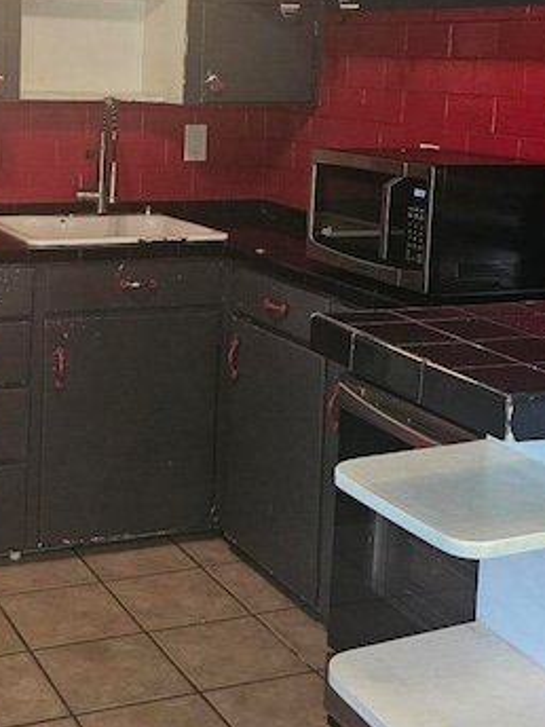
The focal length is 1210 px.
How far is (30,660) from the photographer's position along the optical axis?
299cm

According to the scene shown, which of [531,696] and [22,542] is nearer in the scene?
[531,696]

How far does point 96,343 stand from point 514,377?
85.4 inches

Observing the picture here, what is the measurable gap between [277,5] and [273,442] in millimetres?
1382

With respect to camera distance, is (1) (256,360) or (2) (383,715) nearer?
(2) (383,715)

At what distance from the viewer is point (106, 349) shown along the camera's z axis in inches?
134

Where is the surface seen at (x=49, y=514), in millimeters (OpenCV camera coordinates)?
(-631, 420, 3470)

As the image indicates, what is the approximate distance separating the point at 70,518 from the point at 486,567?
1.95m

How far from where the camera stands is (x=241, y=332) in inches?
136

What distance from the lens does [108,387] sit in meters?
3.45

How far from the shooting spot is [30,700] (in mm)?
2826

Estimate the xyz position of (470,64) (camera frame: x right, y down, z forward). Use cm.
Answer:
(53, -80, 323)

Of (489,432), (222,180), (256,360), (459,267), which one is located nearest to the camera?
(489,432)

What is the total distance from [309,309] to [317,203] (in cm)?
32

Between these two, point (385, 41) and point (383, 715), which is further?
point (385, 41)

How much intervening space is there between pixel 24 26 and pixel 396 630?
2.17 meters

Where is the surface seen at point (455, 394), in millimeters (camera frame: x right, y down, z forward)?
(194, 29, 1352)

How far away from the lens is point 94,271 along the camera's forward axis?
10.9ft

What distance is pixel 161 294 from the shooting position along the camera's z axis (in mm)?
3442

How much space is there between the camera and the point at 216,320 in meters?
3.53

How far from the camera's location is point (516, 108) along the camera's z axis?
10.1 feet

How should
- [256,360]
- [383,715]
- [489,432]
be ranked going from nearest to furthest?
[489,432]
[383,715]
[256,360]

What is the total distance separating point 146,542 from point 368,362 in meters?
2.31
